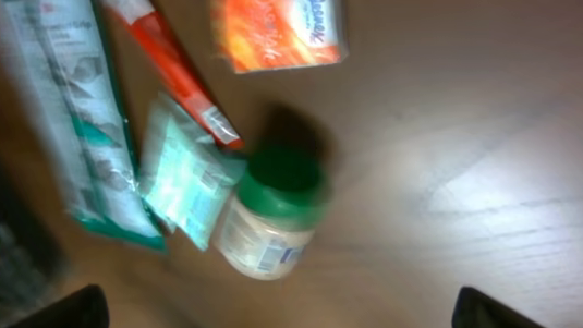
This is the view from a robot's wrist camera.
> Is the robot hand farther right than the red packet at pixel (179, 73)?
yep
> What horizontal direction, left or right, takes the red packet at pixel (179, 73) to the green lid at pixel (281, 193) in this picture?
right
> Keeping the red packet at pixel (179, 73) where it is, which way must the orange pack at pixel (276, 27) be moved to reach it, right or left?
left
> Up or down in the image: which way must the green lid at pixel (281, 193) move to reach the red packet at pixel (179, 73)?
up
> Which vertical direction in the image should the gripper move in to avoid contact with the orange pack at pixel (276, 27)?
down
